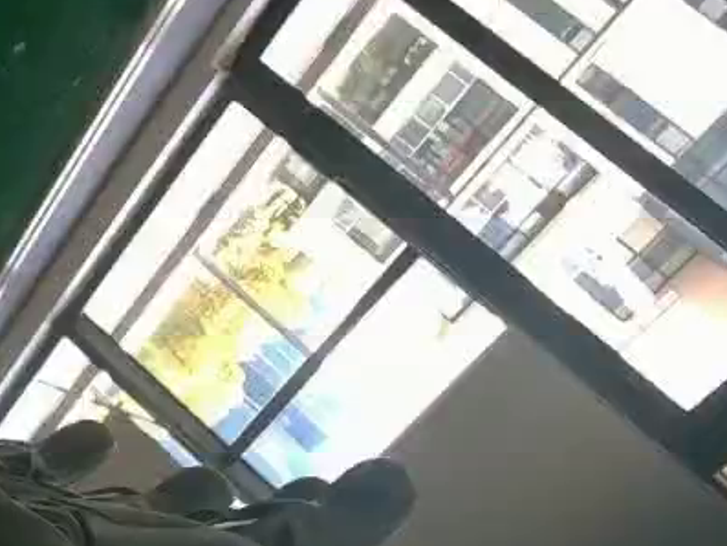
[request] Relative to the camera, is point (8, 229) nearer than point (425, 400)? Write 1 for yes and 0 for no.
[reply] 1
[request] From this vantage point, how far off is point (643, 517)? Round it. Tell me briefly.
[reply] It's about 300 cm away.
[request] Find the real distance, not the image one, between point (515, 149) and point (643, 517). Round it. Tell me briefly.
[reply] It's about 137 cm.
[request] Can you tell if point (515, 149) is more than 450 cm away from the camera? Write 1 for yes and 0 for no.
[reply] 0
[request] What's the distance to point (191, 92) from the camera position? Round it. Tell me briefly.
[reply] Depth: 295 cm.
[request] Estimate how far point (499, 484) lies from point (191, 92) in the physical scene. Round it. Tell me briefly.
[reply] About 186 cm apart.
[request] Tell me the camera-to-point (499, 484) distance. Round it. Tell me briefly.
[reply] It's roughly 308 cm from the lens.
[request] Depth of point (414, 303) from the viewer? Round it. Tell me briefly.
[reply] That's 313 cm.
